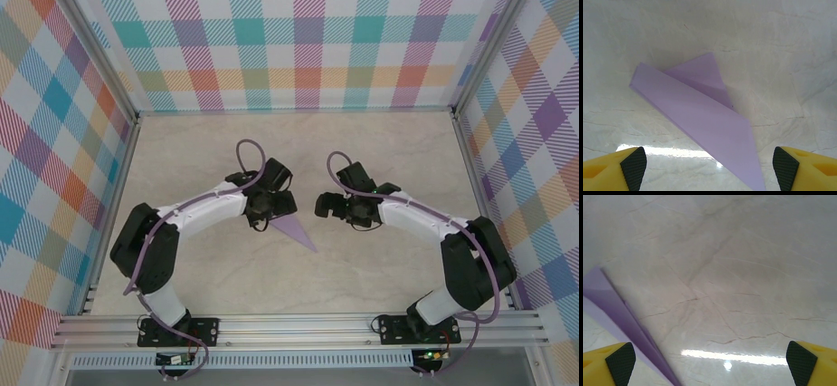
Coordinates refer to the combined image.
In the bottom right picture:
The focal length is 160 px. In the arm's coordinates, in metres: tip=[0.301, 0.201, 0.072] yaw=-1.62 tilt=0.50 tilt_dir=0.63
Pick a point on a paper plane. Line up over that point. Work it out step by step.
Paper plane: pixel (618, 314)
Going straight down, the gripper lands at: (731, 322)
Offset right in the picture ≈ -0.146 m
Offset up in the picture ≈ -0.001 m
Picture right, in the arm's axes = (cos(yaw), sin(yaw)) = (cos(-1.62), sin(-1.62)) = (-0.049, -0.999)
Picture up, in the arm's axes = (-sin(yaw), cos(yaw)) = (0.999, -0.049)
Move = offset right × picture right + offset up × picture up = -0.146 × (-0.049, -0.999) + (-0.001) × (0.999, -0.049) = (0.006, 0.146) m
Target = tip + move = (0.301, 0.201) + (0.006, 0.146) = (0.307, 0.347) m
Distance to move = √(0.006² + 0.146²) = 0.146 m
Lined up already (within 0.02 m)? 0.146 ≥ 0.02, so no
